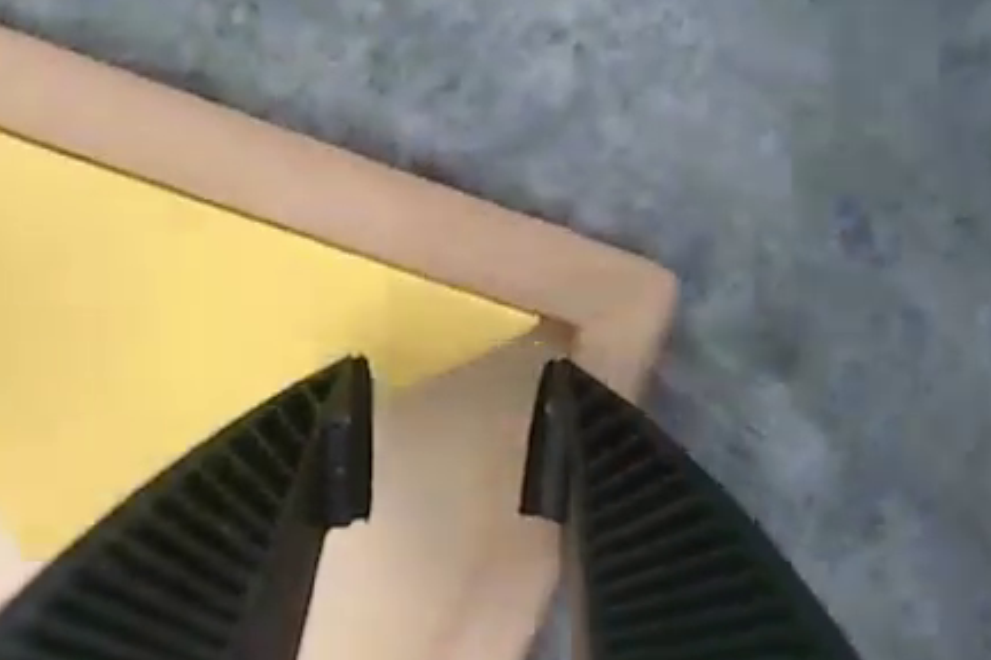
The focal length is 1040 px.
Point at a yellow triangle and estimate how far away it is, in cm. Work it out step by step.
Pixel: (90, 317)
Edge pixels: (9, 524), (128, 179)
Span in the image = sqrt((128 - 9)^2 + (524 - 179)^2) = 365 px
Real span: about 4.7 cm
Depth = focal length * real span / span in the image = 1040 * 4.7 / 365 = 13.4 cm
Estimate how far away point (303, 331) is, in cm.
12.9
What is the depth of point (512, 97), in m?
0.131
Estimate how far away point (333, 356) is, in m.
0.129
